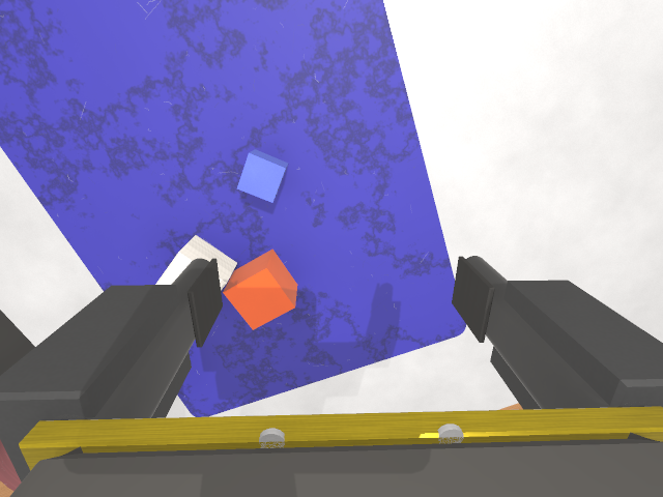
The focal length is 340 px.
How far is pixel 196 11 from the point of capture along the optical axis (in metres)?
0.198

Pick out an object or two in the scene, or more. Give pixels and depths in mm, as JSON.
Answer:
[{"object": "cube", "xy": [262, 175], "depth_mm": 211}]

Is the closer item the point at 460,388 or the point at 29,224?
the point at 29,224

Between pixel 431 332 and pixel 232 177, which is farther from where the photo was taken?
pixel 431 332

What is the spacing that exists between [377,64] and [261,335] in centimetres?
22.0

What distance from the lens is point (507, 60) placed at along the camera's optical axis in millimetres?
216

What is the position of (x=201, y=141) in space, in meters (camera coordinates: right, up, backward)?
(-0.087, 0.071, -0.225)

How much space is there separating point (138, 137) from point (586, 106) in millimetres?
301

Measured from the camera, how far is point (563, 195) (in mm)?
250

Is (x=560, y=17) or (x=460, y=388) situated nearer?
(x=560, y=17)

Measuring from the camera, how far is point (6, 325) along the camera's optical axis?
1.183 ft

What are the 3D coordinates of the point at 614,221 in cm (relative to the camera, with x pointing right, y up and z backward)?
(21.8, 2.1, -26.0)

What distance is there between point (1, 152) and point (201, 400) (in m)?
0.239

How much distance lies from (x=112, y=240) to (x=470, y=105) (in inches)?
10.61

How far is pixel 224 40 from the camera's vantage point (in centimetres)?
20.4

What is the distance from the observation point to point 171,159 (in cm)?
22.8

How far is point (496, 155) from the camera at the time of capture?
0.779 ft

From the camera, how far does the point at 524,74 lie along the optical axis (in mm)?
219
